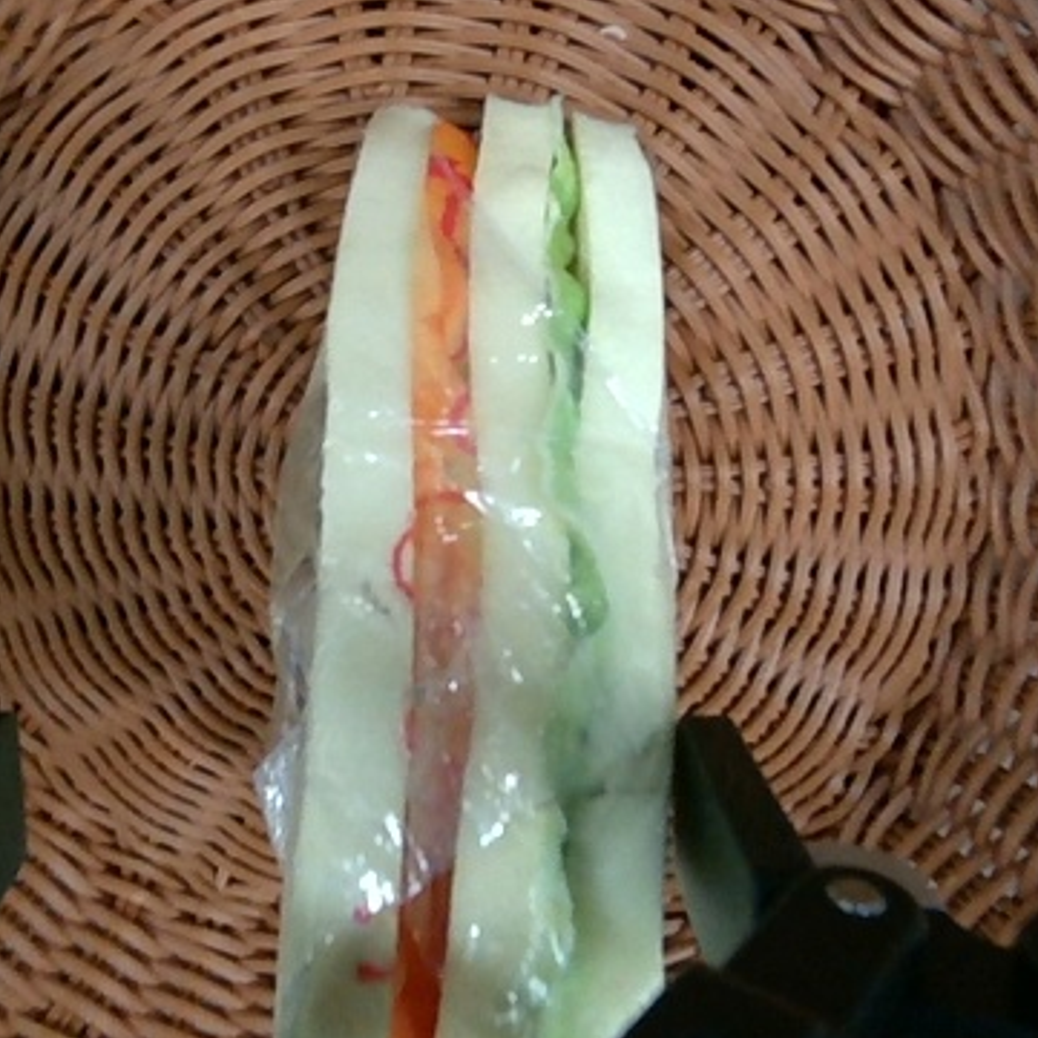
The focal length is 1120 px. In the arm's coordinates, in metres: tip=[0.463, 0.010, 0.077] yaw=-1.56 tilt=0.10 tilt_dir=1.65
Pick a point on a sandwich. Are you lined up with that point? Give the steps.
Sandwich: pixel (472, 593)
Spot straight below the gripper: (356, 734)
Error right in the image ≈ 0.018 m
Error up in the image ≈ 0.028 m
Image right, in the arm's axes = (cos(yaw), sin(yaw)) = (cos(-1.56), sin(-1.56)) = (0.011, -1.000)
Image up, in the arm's axes = (-sin(yaw), cos(yaw)) = (1.000, 0.011)
Move = error right · image right + error up · image up = 0.018 · (0.011, -1.000) + 0.028 · (1.000, 0.011) = (0.028, -0.018) m
Target = tip + move = (0.463, 0.010) + (0.028, -0.018) = (0.491, -0.008) m
Length of the move = √(0.028² + (-0.018)²) = 0.033 m
Lined up (within 0.02 m)? 0.033 ≥ 0.02, so no
